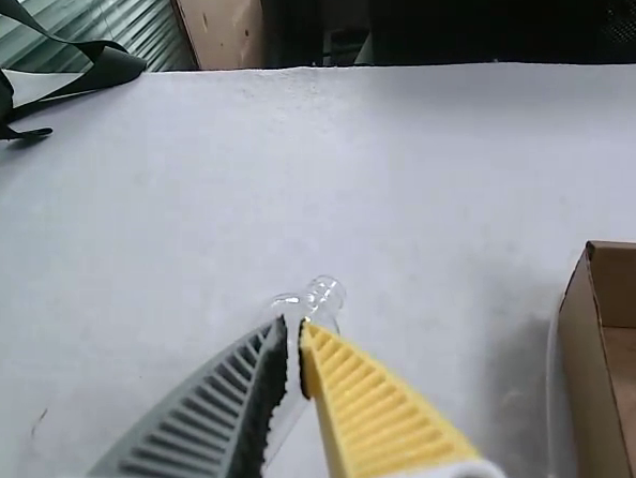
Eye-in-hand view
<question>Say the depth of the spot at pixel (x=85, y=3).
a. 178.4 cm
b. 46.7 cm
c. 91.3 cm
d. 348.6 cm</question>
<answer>c</answer>
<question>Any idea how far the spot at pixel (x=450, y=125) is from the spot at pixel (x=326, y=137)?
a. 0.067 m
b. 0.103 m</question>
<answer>b</answer>
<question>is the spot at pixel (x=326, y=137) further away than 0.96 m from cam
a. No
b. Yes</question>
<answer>a</answer>
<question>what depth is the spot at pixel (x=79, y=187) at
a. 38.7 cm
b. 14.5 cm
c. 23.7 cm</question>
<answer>a</answer>
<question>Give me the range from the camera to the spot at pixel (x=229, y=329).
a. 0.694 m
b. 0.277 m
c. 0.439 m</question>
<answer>b</answer>
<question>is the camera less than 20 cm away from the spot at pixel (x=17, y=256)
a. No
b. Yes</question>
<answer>a</answer>
